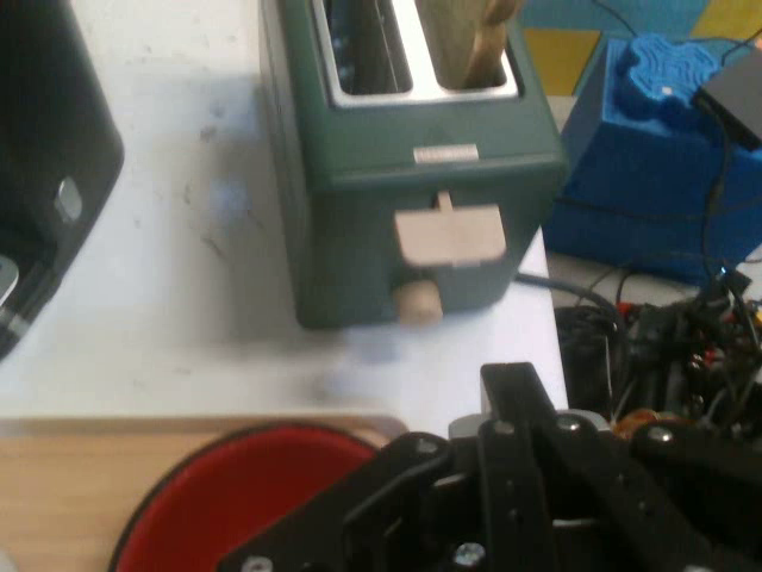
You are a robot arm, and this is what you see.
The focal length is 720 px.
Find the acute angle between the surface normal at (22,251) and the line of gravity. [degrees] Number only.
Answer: 12
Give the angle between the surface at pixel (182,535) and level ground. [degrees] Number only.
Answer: 59
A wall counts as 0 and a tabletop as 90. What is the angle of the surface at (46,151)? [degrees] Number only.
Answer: 4
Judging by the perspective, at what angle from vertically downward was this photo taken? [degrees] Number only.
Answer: 29
